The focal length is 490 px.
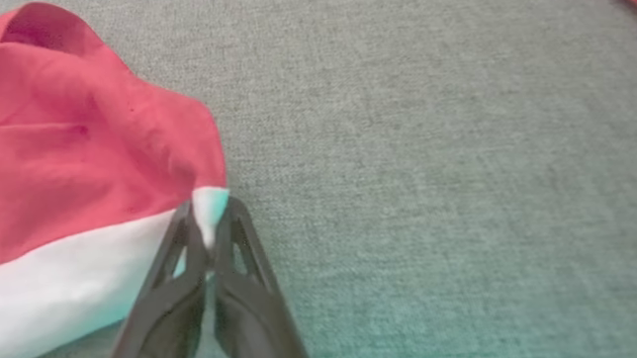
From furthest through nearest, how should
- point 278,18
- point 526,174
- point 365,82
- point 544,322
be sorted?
point 278,18 → point 365,82 → point 526,174 → point 544,322

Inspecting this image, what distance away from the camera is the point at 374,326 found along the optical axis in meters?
0.11

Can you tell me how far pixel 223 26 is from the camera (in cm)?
17.5

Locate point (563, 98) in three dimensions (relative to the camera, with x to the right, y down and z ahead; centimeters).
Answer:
(6.5, -2.2, 14.9)

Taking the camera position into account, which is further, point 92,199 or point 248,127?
point 248,127

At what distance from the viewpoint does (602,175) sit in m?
0.13

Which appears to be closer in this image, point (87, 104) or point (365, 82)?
point (87, 104)

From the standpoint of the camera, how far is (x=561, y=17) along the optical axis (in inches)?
6.86

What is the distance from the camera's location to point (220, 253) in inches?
3.26

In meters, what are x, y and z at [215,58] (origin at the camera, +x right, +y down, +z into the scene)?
(-0.035, -0.041, 0.162)

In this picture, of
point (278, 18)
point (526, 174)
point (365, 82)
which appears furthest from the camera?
point (278, 18)

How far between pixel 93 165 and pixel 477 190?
9.5cm

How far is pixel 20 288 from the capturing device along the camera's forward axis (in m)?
0.10

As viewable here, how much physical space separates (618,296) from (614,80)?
6.9 centimetres

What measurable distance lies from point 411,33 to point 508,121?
0.150 ft

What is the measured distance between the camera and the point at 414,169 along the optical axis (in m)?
0.13

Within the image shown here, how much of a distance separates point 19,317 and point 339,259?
0.07 m

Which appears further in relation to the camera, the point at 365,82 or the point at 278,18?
the point at 278,18

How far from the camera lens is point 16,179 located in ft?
0.36

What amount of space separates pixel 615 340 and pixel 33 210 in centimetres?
12.8

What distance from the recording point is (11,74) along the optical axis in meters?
0.13

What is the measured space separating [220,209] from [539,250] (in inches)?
2.81

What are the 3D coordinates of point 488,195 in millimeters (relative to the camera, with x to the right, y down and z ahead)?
(39, 4, 128)
